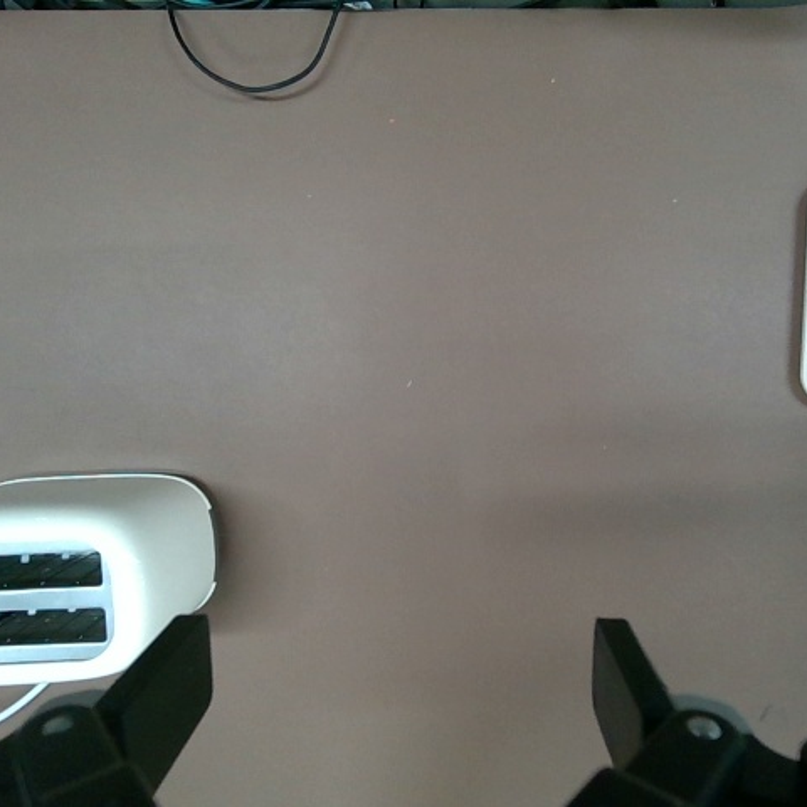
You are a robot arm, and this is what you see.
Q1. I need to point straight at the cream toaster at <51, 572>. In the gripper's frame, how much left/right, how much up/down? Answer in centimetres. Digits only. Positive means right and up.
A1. [-28.7, -8.9]

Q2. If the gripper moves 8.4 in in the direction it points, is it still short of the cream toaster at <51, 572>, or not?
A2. Yes.

